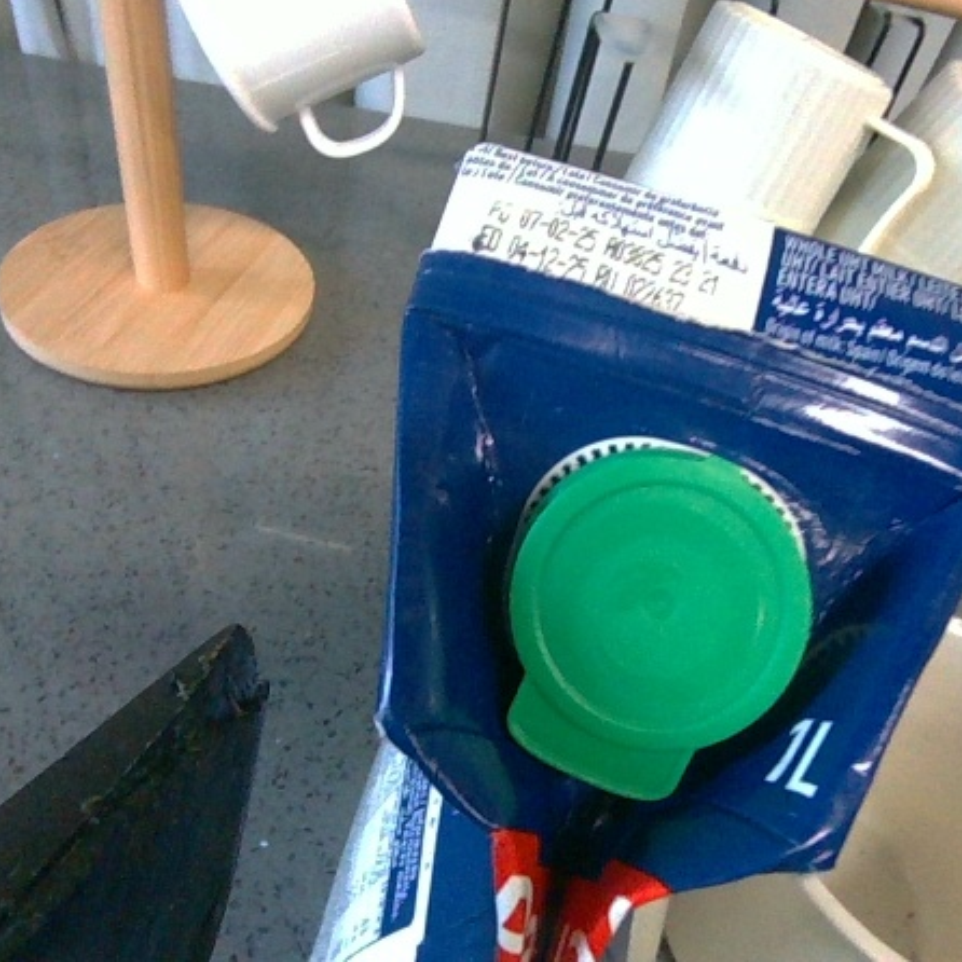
- In the camera image, is it false that the wooden mug tree near [158, 292] isn't on the small white cup near [762, 126]'s left?
- Yes.
- A list of the two items meant to run from right to left was accidentally written left to right. Which item heads that mistaken list, the wooden mug tree near [158, 292] or the small white cup near [762, 126]?
- The wooden mug tree.
